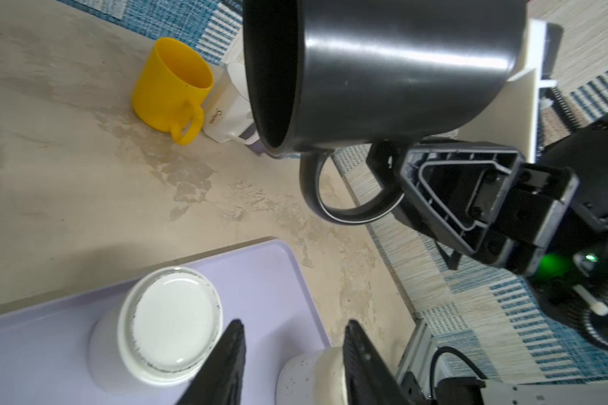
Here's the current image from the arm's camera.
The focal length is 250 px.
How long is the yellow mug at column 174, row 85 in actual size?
roughly 5 inches

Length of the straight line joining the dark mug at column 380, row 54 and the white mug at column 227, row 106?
roughly 14 inches

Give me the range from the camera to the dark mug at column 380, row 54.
roughly 3 inches

